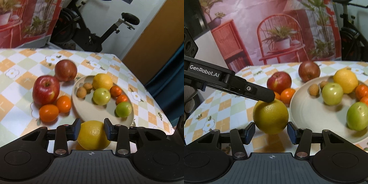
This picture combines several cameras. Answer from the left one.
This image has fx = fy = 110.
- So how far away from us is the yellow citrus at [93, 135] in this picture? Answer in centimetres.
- About 13.9 cm from the camera.
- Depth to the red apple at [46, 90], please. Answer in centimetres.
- The camera is 19.3 cm from the red apple at [46, 90].
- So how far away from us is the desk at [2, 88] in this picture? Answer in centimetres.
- 19.5 cm, roughly.
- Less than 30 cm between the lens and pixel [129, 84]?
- Nope
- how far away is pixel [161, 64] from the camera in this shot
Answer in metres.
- About 0.751 m from the camera.
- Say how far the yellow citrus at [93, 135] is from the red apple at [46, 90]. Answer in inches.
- Approximately 4.9 in.
